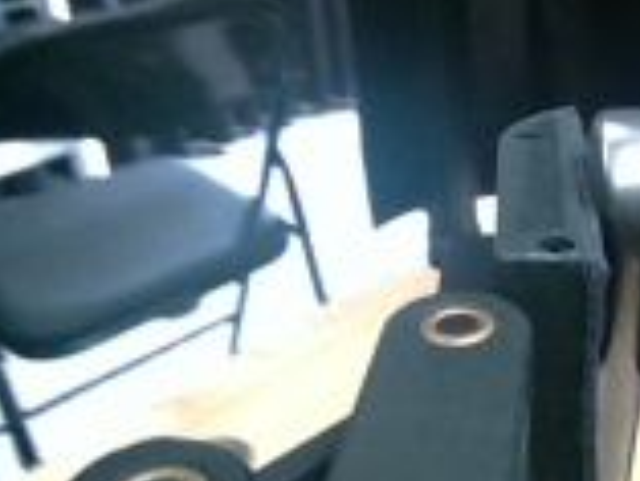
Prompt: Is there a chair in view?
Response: Yes, there is a folding chair on the left side.

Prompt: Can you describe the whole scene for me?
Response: A dark folding chair with a padded seat stands on a light wood-toned floor, with bright light behind it. Dark gripper parts fill the lower edge and right side of the view, including a rounded piece with a brass-colored ring. Dark drapery or similar material hangs in the background, and the picture is a bit blurry.

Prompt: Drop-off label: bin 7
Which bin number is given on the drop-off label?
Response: The drop-off label gives bin 7.

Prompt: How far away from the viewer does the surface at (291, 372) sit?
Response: 65.0 centimetres

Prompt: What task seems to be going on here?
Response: No clear task is visible

